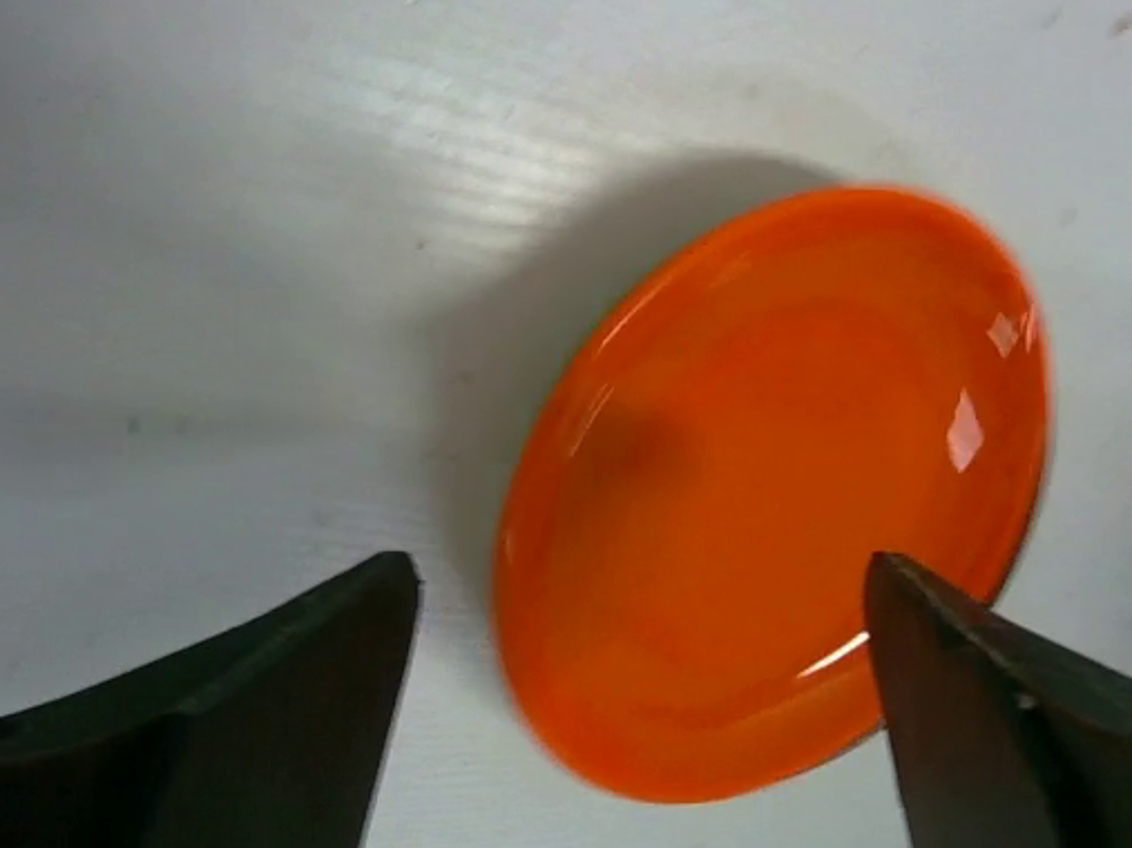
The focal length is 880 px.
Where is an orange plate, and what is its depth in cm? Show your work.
Position in the image: (813, 396)
Opposite edges: (545, 743), (993, 242)
Apparent size = √((993 - 545)² + (743 - 242)²) = 672 px
True size ≈ 14.8 cm
Depth = focal length × true size / apparent size = 880 × 14.8 / 672 = 19.4 cm
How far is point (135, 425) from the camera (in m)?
0.149
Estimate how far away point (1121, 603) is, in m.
0.296
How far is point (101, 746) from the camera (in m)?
0.071
